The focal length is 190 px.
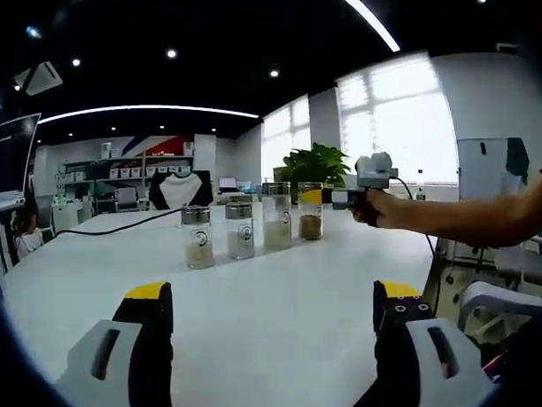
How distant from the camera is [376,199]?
1.008ft

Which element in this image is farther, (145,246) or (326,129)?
(326,129)

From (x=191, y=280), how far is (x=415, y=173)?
243.6 cm

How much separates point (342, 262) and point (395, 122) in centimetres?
246.4

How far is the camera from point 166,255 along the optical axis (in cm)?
28.3

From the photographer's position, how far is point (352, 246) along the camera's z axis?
32.7 centimetres

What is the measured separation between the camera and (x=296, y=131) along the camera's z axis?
3.469 meters

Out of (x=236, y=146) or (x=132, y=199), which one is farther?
(x=236, y=146)

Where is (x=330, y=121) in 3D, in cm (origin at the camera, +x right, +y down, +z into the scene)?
(95.9, -131.3, 268.8)

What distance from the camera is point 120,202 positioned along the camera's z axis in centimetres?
316.1

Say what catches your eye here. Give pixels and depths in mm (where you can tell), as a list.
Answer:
- black cable [103, 233]
- table [277, 284]: 207 mm
- end jar [197, 237]: 239 mm
- tall jar [276, 216]: 324 mm

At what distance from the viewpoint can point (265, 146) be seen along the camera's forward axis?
4.365 m

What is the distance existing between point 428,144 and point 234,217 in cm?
239.3

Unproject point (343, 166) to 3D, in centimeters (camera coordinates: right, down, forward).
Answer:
(39.1, -20.2, 94.4)

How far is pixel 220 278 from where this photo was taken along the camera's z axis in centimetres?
21.9

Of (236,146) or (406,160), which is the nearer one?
(406,160)

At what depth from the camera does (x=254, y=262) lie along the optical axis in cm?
27.4

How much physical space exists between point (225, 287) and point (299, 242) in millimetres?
213
